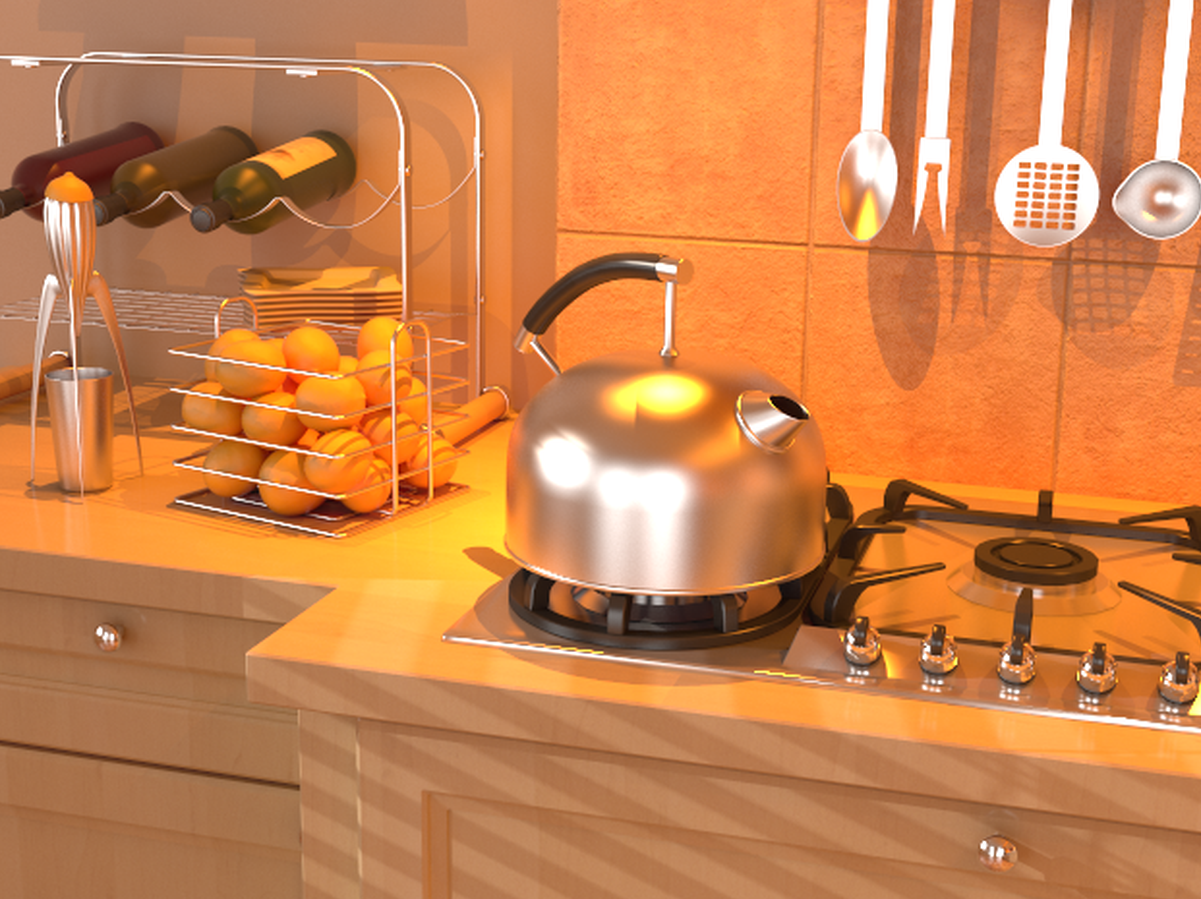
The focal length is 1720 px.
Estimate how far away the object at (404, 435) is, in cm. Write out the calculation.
Edge pixels: (364, 433), (419, 433)
Actual size ≈ 4.9 cm
Size in pixels = 419 - 364 = 55 px
Depth = focal length · actual size / size in pixels = 1720 · 4.9 / 55 = 153.2 cm
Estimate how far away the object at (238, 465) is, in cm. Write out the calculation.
Edge pixels: (204, 459), (265, 458)
Actual size ≈ 5.4 cm
Size in pixels = √((265 - 204)² + (459 - 458)²) = 61 px
Depth = focal length · actual size / size in pixels = 1720 · 5.4 / 61 = 152.3 cm
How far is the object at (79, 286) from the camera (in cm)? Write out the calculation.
Edge pixels: (83, 179), (83, 493)
Actual size ≈ 28.3 cm
Size in pixels = 493 - 179 = 314 px
Depth = focal length · actual size / size in pixels = 1720 · 28.3 / 314 = 155.0 cm
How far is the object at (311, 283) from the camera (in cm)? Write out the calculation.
Edge pixels: (239, 282), (399, 280)
Actual size ≈ 16.5 cm
Size in pixels = √((399 - 239)² + (282 - 280)²) = 160 px
Depth = focal length · actual size / size in pixels = 1720 · 16.5 / 160 = 177.4 cm
